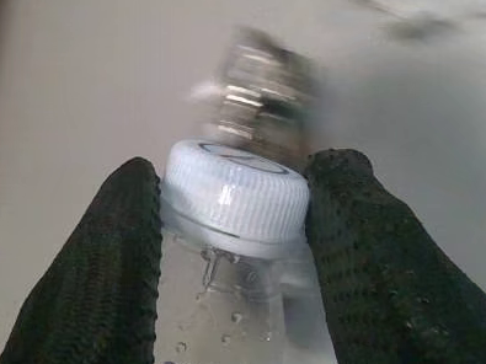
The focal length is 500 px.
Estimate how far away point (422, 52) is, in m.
0.180
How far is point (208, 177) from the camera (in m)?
0.092
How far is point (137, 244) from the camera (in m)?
0.073
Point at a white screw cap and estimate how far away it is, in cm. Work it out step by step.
Position in the image: (230, 199)
Edges: (162, 180), (304, 220)
Size in pixels = sqrt((304 - 162)^2 + (220 - 180)^2) = 148 px
Physical size: about 2.8 cm
Depth = focal length * physical size / size in pixels = 500 * 2.8 / 148 = 9.5 cm
